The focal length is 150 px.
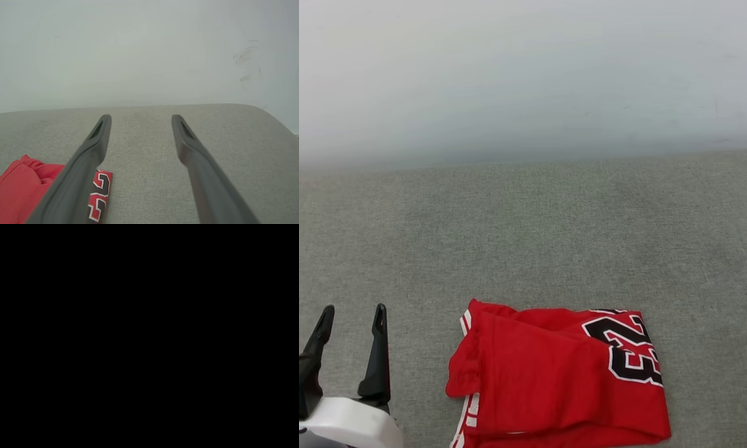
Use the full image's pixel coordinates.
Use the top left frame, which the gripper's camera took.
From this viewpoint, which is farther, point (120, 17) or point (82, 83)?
point (82, 83)

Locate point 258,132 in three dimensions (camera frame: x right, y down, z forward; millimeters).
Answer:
(267, 49, 382)

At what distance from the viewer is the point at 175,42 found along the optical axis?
1.919 feet

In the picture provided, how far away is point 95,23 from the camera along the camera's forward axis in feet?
1.837

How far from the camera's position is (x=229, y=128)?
39.6cm

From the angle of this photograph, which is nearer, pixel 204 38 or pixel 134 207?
pixel 134 207

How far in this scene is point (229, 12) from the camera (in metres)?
0.529

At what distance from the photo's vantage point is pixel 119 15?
544mm

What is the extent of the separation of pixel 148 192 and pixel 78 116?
0.356 m

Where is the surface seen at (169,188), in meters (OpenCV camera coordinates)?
(0.033, 0.131, 0.262)

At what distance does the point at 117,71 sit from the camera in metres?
0.652

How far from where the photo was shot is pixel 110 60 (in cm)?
62.9

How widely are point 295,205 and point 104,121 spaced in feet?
1.048

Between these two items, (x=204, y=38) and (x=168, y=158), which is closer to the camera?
(x=168, y=158)

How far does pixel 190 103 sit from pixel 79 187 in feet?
2.288

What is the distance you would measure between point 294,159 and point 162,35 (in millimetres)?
528

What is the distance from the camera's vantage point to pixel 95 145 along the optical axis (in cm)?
7.7
